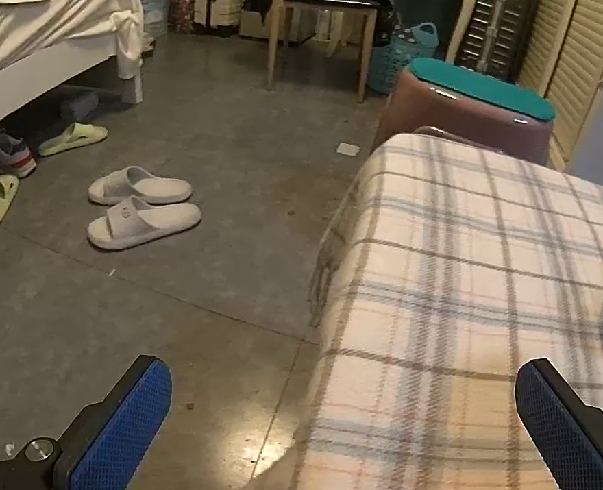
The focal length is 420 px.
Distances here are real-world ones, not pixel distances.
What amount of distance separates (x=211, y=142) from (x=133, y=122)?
0.355 metres

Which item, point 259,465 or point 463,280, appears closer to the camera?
point 463,280

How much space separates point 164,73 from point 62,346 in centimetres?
156.3

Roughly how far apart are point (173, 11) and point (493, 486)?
2.991m

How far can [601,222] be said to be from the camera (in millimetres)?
331

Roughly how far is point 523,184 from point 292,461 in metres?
0.329

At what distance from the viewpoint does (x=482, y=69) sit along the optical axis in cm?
203.9

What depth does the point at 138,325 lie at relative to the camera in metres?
0.810

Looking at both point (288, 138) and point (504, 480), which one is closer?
point (504, 480)

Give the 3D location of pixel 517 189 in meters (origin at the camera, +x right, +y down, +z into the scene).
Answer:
(0.198, -0.052, 0.352)

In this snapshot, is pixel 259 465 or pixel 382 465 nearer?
pixel 382 465

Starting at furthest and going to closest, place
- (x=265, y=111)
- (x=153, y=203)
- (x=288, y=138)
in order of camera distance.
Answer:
(x=265, y=111) → (x=288, y=138) → (x=153, y=203)

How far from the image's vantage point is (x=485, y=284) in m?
0.257

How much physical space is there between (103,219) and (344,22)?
2.090 metres

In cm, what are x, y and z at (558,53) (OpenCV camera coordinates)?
(117.6, -90.1, 154.7)

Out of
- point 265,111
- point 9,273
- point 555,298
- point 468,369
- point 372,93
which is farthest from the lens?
point 372,93

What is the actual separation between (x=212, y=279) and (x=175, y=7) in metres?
2.324

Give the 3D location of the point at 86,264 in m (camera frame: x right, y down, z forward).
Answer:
(-0.516, 0.046, 0.918)

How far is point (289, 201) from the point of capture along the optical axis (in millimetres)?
1187

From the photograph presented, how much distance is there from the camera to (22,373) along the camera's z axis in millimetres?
682

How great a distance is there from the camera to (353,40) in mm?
2482

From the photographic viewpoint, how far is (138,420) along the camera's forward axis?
0.295 feet

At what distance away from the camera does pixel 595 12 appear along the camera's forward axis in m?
1.163
